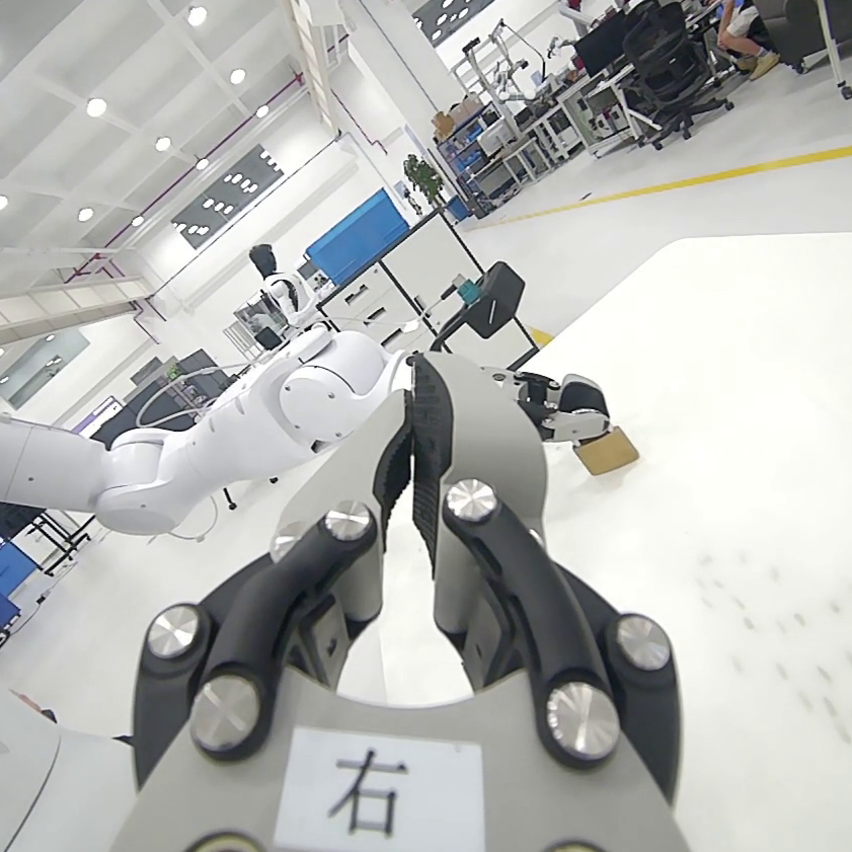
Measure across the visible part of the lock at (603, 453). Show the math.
True span ~ 4.2 cm
Opposite edges: (582, 463), (630, 442)
Span in the image = sqrt((630 - 582)**2 + (463 - 442)**2) = 52 px
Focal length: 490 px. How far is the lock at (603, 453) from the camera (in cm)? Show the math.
Distance from the camera = focal length * true span / span in the image = 490 * 4.2 / 52 = 39.6 cm
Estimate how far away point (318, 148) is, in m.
6.036
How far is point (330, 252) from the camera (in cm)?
186.1
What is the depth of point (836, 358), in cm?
35.3
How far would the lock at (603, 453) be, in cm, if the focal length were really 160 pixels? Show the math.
Distance from the camera = focal length * true span / span in the image = 160 * 4.2 / 52 = 12.9 cm
